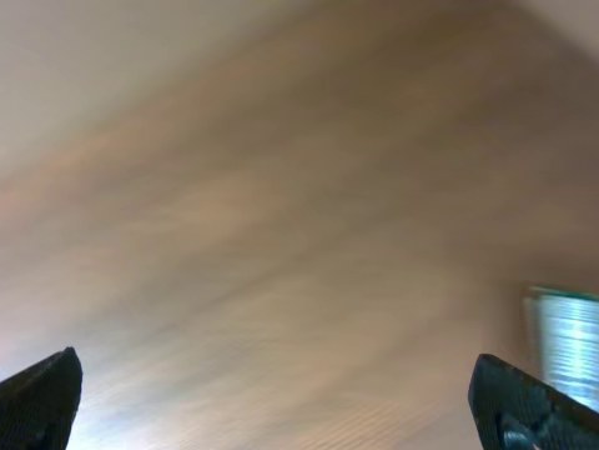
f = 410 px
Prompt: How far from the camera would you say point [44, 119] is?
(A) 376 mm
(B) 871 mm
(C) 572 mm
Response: (A)

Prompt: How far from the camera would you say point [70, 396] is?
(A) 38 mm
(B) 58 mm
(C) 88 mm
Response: (C)

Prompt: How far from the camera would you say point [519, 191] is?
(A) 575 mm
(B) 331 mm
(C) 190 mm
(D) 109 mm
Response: (B)

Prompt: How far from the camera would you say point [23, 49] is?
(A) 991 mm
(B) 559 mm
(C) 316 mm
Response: (C)

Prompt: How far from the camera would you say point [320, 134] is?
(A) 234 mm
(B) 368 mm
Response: (B)

